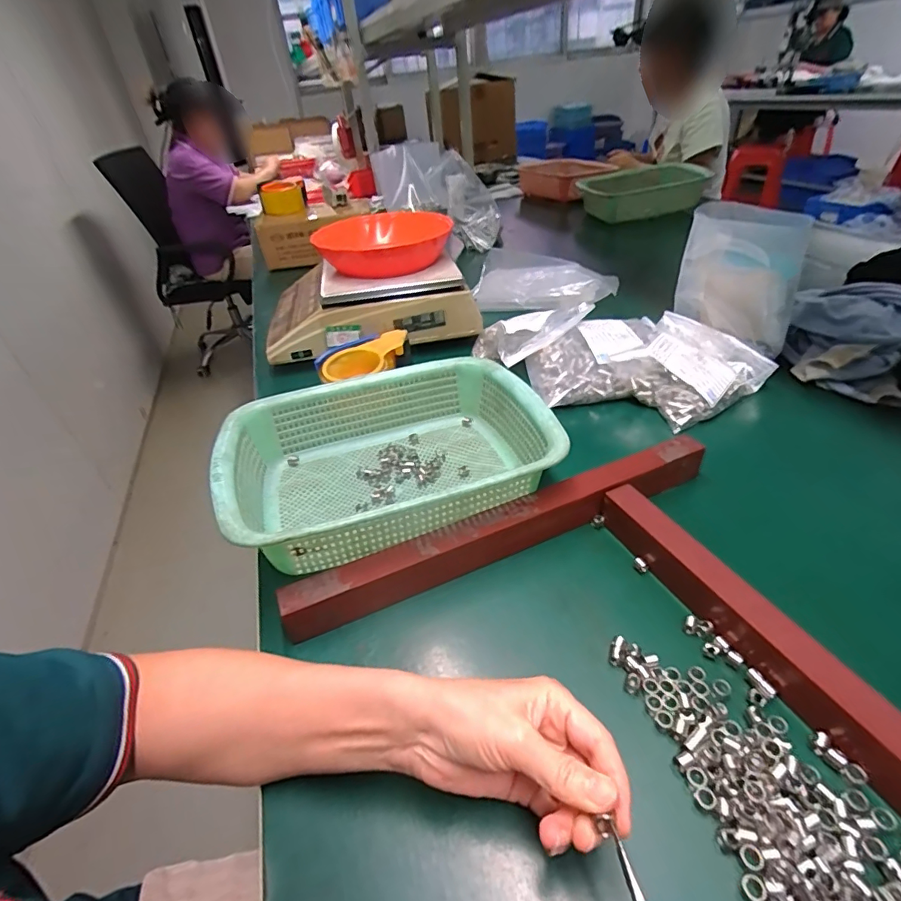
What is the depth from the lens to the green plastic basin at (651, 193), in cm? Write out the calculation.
Edge pixels: (580, 196), (711, 175)
Physical size parallel to the image plane: about 33.1 cm
Size in the image = sqrt((711 - 580)^2 + (196 - 175)^2) = 133 px
Focal length: about 480 px
Distance = focal length * physical size / size in the image = 480 * 33.1 / 133 = 119.5 cm
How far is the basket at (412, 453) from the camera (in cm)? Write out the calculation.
Edge pixels: (213, 510), (556, 416)
Physical size parallel to the image plane: about 34.1 cm
Size in the image = sqrt((556 - 213)^2 + (510 - 416)^2) = 356 px
Distance = focal length * physical size / size in the image = 480 * 34.1 / 356 = 46.0 cm
